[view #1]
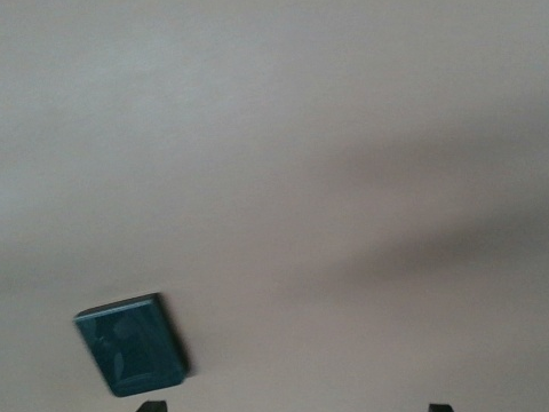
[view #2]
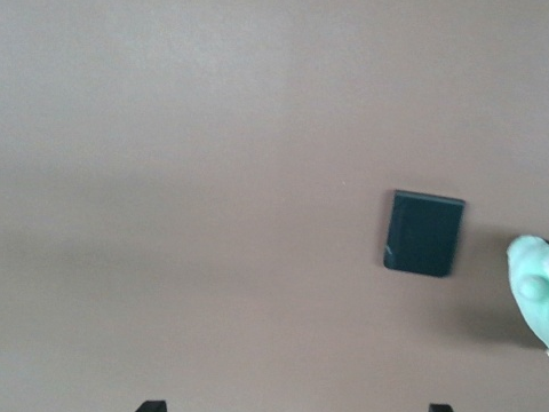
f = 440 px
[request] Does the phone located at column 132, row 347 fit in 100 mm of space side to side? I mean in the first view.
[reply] Yep.
